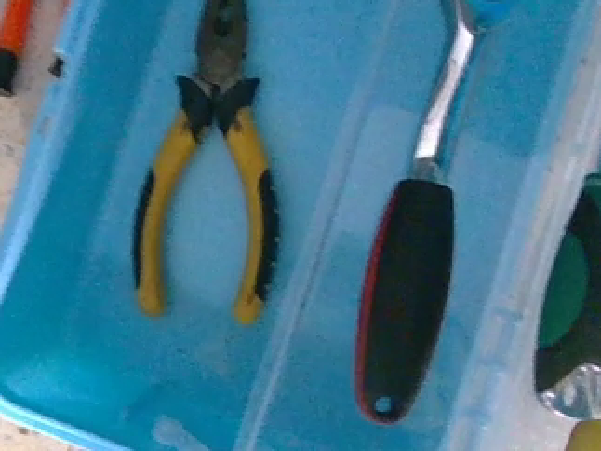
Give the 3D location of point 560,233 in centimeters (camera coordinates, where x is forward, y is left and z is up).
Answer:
(22.4, -7.4, -0.2)

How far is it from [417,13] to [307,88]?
0.073 m

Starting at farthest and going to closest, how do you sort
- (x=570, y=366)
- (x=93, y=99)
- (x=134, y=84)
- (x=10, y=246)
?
1. (x=134, y=84)
2. (x=93, y=99)
3. (x=10, y=246)
4. (x=570, y=366)

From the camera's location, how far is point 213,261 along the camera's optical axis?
0.965ft

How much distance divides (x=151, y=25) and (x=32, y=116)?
0.068 meters

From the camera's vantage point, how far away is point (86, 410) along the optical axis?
238 mm

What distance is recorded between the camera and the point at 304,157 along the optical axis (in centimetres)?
29.7

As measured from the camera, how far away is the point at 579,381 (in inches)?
7.99

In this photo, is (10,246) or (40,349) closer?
(10,246)

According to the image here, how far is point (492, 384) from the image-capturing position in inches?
8.93

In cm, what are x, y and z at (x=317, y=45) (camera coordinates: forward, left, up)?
(30.0, -0.6, 7.3)

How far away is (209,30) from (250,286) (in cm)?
10.4

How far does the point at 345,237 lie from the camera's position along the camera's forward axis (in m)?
0.296

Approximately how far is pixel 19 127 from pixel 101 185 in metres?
0.052

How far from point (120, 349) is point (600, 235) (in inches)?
7.09

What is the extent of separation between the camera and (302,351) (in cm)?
29.2

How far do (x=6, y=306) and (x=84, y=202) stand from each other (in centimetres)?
5.6

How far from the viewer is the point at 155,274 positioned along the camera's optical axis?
28.5cm

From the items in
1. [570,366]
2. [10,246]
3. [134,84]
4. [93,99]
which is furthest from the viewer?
[134,84]

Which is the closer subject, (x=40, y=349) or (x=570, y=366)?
(x=570, y=366)

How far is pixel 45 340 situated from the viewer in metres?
0.272

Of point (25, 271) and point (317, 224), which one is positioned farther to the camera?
point (317, 224)

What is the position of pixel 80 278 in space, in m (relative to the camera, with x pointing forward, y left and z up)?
(0.290, 0.090, -0.022)
